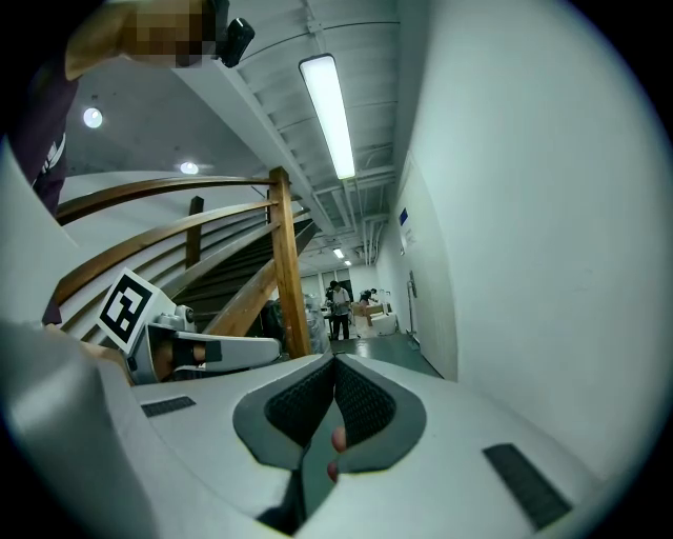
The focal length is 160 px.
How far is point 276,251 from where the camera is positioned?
1.27 metres

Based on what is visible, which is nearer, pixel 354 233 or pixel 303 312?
pixel 303 312

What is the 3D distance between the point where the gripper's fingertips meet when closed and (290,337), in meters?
1.24

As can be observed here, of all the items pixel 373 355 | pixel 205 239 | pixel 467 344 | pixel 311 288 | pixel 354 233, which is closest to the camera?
pixel 467 344

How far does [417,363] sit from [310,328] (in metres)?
1.38

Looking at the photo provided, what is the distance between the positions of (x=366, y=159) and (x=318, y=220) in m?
1.32

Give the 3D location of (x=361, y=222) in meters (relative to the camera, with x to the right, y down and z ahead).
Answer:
(0.463, -1.039, 3.050)

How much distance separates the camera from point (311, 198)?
2.03m

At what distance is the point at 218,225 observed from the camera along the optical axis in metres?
2.03

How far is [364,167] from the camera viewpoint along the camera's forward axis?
1.67 m

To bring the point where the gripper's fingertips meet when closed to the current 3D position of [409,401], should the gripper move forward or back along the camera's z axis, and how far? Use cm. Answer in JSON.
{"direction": "back", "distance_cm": 5.1}

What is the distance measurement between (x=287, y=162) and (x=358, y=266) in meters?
3.65

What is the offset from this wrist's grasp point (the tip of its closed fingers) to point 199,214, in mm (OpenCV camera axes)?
(-586, -312, 419)

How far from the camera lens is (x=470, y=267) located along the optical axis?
75.2 centimetres

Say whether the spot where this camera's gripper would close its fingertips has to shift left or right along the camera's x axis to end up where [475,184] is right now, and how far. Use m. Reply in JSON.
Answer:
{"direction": "right", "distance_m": 0.665}

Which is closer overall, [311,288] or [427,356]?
[427,356]

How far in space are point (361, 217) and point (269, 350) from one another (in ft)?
9.88

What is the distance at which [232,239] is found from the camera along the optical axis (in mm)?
2314

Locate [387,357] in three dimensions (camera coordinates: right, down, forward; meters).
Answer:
(0.719, 1.199, 2.099)

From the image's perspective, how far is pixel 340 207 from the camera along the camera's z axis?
237.8 centimetres

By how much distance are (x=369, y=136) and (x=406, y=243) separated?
1315 mm

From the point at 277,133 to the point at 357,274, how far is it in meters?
3.97

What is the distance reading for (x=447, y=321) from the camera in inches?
43.64

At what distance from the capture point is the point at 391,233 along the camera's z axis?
8.751ft

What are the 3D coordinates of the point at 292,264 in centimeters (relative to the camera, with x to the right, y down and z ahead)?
(-37.5, -8.3, 128.6)

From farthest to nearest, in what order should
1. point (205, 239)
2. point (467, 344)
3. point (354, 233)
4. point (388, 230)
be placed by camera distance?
point (354, 233) → point (388, 230) → point (205, 239) → point (467, 344)
